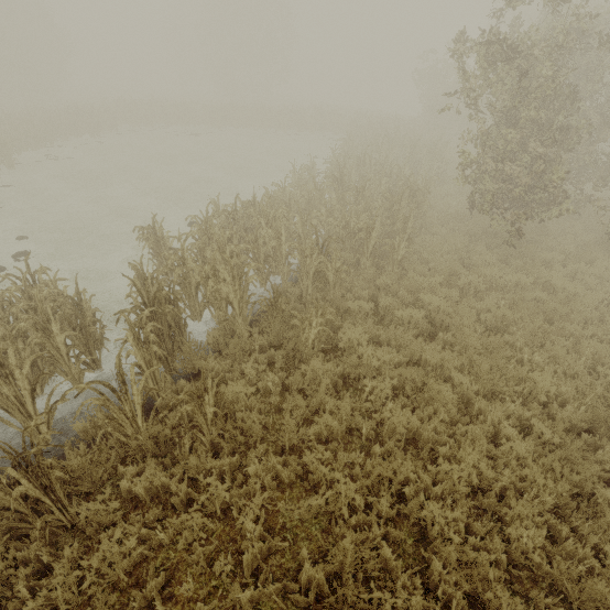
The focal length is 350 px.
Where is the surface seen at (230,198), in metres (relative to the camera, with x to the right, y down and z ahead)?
(-3.47, -4.96, 16.90)

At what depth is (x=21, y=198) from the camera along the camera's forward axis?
15794 millimetres

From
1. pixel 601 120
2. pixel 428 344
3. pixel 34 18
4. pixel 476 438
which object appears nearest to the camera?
pixel 476 438

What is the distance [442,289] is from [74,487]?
743 cm

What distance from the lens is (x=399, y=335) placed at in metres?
7.14

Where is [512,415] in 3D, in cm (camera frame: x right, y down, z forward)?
(330, 176, 541)

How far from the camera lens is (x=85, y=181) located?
60.8 ft

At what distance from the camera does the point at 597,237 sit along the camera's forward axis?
1128 centimetres

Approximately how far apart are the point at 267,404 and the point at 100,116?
3100 centimetres

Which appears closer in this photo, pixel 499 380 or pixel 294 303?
pixel 499 380

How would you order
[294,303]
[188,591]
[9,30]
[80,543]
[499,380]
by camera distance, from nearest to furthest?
[188,591], [80,543], [499,380], [294,303], [9,30]

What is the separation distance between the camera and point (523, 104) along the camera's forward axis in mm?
8855

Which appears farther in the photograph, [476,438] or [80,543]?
[476,438]

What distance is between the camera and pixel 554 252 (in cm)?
969

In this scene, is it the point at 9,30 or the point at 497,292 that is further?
the point at 9,30

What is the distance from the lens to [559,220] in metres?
13.0

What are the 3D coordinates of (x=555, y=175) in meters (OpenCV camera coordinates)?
(6.29, -3.23, 8.73)

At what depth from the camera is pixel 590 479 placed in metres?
4.39

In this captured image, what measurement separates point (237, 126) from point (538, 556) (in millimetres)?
34461

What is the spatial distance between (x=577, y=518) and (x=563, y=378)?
7.87 feet

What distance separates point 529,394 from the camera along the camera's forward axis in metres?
5.80

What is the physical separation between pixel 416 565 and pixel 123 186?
769 inches
